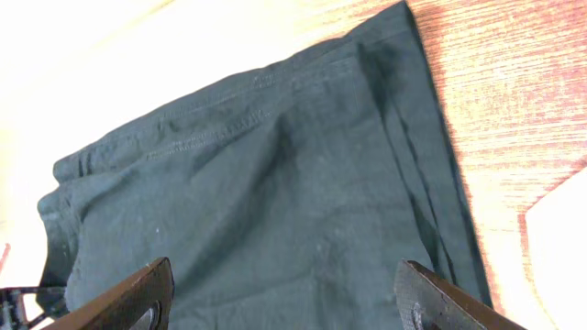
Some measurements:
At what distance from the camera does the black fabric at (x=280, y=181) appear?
26.5 cm
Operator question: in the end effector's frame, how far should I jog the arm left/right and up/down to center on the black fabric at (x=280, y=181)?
Left by 1.0 cm and down by 5.3 cm
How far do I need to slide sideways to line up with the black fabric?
Left by 1.0 cm
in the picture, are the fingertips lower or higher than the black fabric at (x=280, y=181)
Lower
